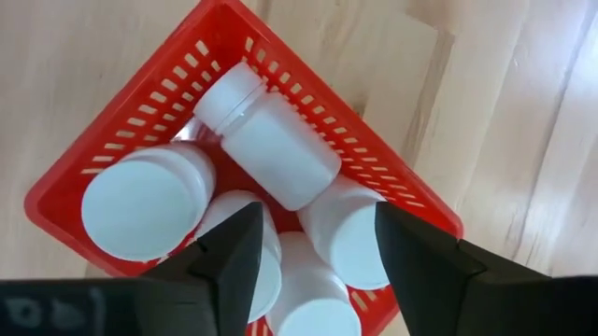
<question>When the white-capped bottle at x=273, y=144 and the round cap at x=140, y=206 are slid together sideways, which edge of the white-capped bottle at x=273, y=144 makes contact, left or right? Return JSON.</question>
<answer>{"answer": "left"}</answer>
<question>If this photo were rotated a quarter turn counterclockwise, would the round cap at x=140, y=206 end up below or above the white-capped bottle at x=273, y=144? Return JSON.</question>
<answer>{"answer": "below"}</answer>
